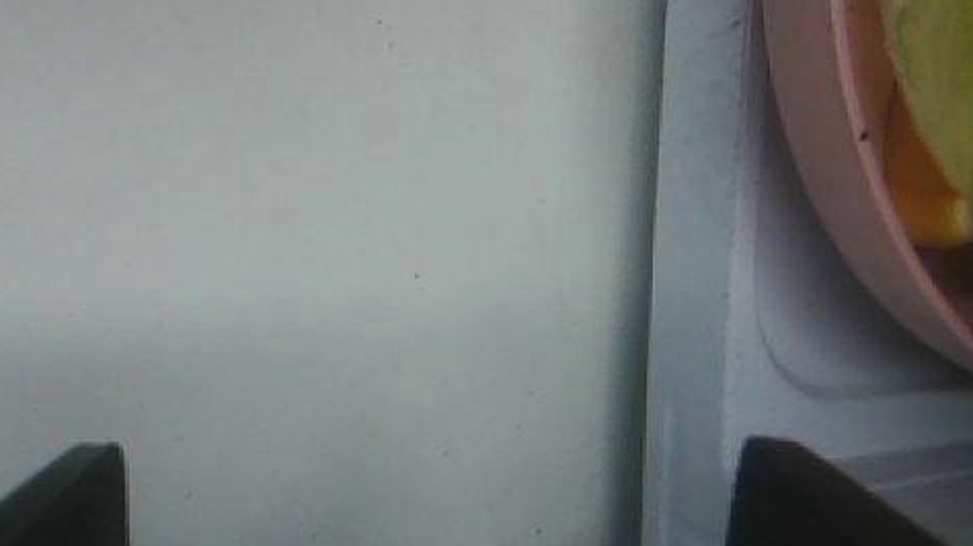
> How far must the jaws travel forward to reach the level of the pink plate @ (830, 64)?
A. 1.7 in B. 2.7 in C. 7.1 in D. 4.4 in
D
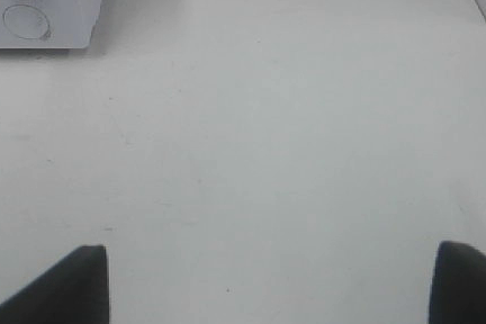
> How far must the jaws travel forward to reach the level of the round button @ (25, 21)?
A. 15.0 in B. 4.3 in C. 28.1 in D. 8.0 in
A
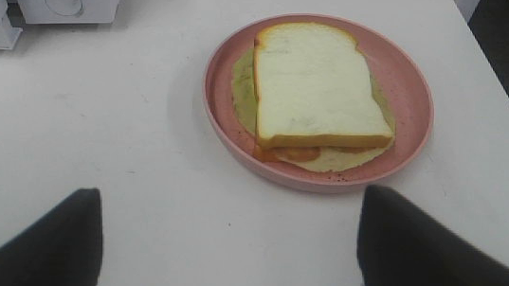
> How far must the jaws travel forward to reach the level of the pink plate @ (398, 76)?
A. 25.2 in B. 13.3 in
B
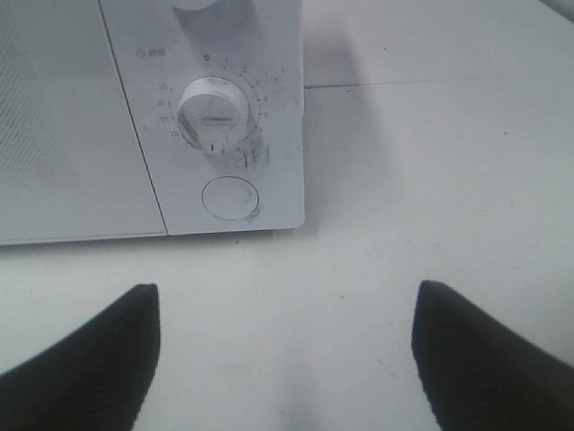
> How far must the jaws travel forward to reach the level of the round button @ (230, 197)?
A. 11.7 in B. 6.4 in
B
